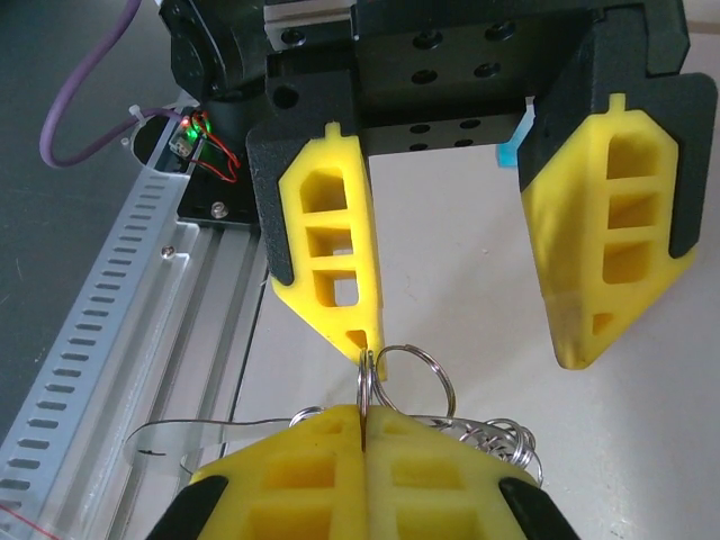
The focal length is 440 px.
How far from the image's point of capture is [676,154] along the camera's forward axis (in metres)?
0.097

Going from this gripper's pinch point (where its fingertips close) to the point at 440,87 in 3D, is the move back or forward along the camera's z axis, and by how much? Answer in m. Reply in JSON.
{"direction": "forward", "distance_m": 0.025}

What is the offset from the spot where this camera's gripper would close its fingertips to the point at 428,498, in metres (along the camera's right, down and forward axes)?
(0.008, -0.003, -0.035)

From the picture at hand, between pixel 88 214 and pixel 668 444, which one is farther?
pixel 88 214

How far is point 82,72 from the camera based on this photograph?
27.3 cm

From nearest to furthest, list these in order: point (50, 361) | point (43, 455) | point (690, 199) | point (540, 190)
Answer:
point (690, 199) → point (540, 190) → point (43, 455) → point (50, 361)

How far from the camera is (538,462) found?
0.250 meters

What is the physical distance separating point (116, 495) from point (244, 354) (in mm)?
105

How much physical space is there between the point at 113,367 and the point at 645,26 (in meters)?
0.317

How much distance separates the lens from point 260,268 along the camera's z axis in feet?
1.096

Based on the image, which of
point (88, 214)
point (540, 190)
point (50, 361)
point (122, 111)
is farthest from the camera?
point (122, 111)

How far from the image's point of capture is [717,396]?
288mm

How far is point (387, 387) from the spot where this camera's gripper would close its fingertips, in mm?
197

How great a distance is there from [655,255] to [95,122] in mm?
467

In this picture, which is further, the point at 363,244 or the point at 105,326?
the point at 105,326

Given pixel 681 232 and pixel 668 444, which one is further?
pixel 668 444

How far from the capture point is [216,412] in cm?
27.5

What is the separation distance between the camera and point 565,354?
0.386 feet

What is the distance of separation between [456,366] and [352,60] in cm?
23.1

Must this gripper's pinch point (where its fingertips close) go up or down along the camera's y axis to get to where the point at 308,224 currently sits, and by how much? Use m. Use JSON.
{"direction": "up", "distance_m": 0.044}

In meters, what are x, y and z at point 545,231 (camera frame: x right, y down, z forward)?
(0.055, -0.011, 0.129)

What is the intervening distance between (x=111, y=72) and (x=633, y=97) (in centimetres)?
50.9

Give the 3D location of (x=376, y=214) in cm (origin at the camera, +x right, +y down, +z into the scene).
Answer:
(1.5, -4.6, 36.5)

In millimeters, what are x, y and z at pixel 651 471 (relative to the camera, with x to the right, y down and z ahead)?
(176, 121, 262)

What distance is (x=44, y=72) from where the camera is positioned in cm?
45.2

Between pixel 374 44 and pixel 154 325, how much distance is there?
267 mm

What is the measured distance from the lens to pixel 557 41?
4.02 inches
